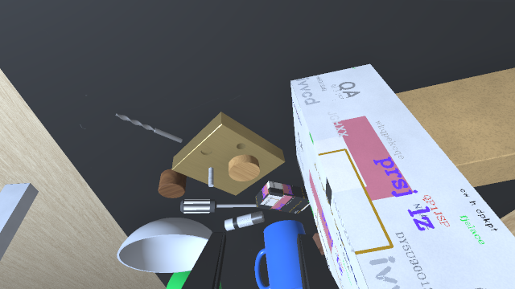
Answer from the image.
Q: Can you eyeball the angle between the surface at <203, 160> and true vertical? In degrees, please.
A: roughly 90°
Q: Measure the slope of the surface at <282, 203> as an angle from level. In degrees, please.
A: roughly 0°
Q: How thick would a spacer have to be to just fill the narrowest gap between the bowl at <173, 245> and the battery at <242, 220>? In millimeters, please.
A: roughly 19 mm
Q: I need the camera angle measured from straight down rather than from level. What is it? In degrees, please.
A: roughly 47°
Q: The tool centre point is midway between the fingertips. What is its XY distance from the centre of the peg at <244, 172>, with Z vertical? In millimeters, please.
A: roughly 103 mm
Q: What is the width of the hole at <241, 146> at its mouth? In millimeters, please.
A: roughly 10 mm
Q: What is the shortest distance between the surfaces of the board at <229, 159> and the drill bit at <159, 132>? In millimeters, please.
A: roughly 8 mm
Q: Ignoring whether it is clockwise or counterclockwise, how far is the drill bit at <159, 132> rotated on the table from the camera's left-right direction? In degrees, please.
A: roughly 39°
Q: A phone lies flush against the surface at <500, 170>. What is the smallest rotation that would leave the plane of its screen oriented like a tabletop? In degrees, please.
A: roughly 0°
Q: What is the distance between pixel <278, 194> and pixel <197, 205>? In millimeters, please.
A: roughly 117 mm
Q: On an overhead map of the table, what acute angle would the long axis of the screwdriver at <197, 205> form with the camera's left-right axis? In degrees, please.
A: roughly 11°
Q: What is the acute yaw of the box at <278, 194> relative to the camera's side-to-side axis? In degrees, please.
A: roughly 27°
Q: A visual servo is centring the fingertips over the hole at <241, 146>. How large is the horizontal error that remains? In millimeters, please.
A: roughly 71 mm
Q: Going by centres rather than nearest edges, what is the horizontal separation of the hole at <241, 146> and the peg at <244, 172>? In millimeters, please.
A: roughly 32 mm
